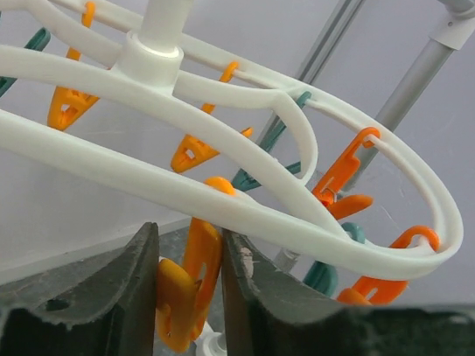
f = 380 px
The orange clip at (x=185, y=289) is located 0.030 m from the end effector's fingertips.
